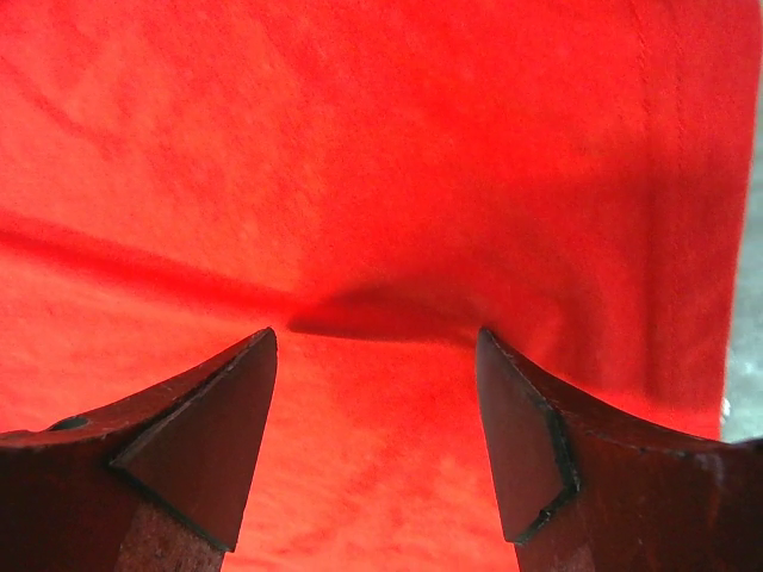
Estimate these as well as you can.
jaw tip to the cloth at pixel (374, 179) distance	51 mm
